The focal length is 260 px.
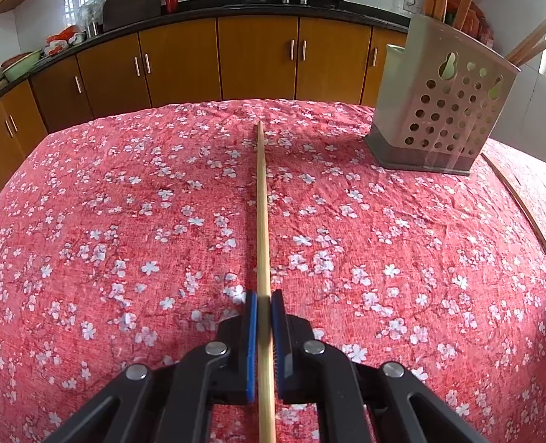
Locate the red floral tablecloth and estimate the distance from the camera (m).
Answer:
(97, 256), 0.141 m

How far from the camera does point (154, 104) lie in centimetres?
115.1

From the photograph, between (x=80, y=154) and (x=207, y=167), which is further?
(x=80, y=154)

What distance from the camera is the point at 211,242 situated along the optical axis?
0.499ft

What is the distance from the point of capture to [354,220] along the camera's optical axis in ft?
0.555

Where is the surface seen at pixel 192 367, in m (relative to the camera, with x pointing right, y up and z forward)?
(-0.024, -0.043, 0.065)

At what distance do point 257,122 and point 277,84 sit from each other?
43.10 inches

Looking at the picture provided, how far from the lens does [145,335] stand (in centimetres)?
11.0

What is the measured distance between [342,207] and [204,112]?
19.8 cm

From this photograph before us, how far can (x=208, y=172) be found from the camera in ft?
0.649

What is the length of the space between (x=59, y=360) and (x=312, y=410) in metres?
0.140

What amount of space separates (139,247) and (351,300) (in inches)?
5.16

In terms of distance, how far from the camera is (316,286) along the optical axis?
0.443ft

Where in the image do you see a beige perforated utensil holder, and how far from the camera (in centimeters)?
(444, 102), 16.2 centimeters

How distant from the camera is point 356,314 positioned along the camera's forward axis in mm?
124

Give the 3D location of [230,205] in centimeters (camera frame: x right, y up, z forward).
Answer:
(-2.9, 1.1, 17.4)

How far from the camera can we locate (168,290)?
0.424 feet

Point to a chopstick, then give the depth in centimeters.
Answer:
[262, 214], 16.2 centimeters

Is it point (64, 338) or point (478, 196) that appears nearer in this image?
point (64, 338)
